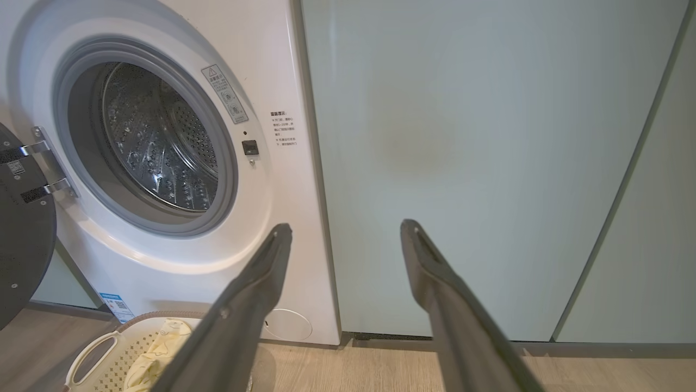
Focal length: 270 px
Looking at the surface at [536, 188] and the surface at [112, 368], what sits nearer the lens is the surface at [536, 188].
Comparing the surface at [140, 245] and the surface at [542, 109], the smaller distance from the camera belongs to the surface at [542, 109].
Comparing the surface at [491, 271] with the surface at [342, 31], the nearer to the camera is the surface at [342, 31].
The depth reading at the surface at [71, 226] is 51.5 centimetres.
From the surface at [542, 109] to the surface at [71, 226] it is 83.6 centimetres.
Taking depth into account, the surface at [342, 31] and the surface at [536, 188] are 32.7 centimetres apart.
